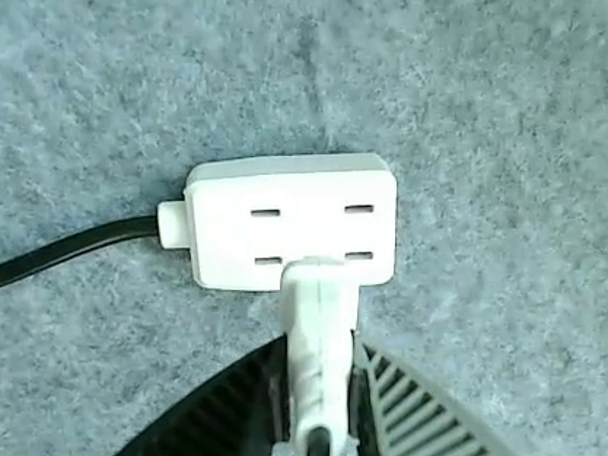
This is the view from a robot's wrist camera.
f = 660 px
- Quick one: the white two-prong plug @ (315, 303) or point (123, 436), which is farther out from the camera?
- point (123, 436)
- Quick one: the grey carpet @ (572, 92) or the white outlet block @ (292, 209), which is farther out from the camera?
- the grey carpet
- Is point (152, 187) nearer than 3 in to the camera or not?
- no
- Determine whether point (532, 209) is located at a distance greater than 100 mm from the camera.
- yes
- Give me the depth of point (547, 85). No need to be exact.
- 18 cm
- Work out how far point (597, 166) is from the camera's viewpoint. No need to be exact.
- 19 cm
